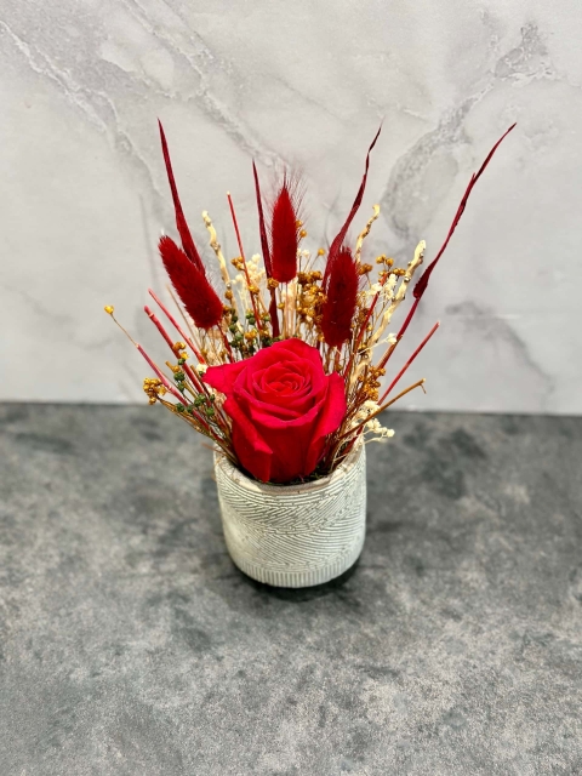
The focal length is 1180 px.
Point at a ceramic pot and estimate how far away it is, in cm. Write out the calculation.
Location: (295, 523)
Endpoints: (223, 528), (365, 519)
Size in the image = sqrt((365 - 223)^2 + (528 - 519)^2) = 142 px
Real size: about 7.5 cm
Distance = focal length * real size / size in the image = 1180 * 7.5 / 142 = 62.3 cm
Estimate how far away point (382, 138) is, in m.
0.673
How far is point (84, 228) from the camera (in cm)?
71.8
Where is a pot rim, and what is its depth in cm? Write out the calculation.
Location: (291, 488)
Endpoints: (226, 475), (357, 463)
Size in the image = sqrt((357 - 226)^2 + (475 - 463)^2) = 132 px
Real size: about 6.8 cm
Distance = focal length * real size / size in the image = 1180 * 6.8 / 132 = 60.8 cm
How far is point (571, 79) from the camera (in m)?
0.649
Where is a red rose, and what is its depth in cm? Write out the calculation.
Location: (280, 409)
Endpoints: (275, 342), (286, 481)
Size in the image = sqrt((286 - 275)^2 + (481 - 342)^2) = 139 px
Real size: about 6.7 cm
Distance = focal length * real size / size in the image = 1180 * 6.7 / 139 = 56.9 cm
